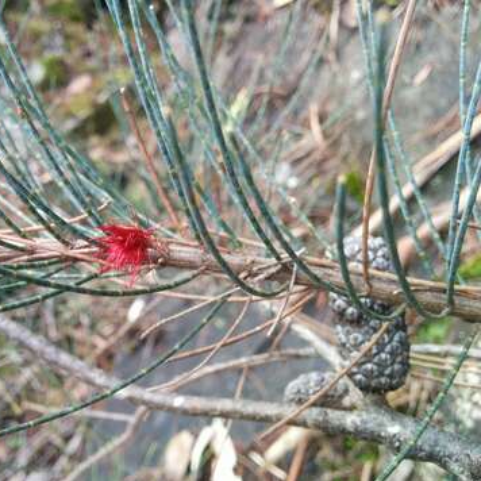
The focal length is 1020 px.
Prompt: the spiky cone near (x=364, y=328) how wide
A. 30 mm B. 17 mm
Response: B.

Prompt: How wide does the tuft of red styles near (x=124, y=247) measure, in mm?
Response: 10 mm.

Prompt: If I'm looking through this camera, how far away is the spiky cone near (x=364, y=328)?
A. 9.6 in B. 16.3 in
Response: A.

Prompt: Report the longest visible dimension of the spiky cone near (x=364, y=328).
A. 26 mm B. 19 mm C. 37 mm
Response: C.

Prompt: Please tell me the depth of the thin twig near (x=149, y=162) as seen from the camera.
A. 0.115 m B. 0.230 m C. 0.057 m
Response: B.

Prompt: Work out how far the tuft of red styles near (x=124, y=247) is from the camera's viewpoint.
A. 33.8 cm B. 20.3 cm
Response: B.

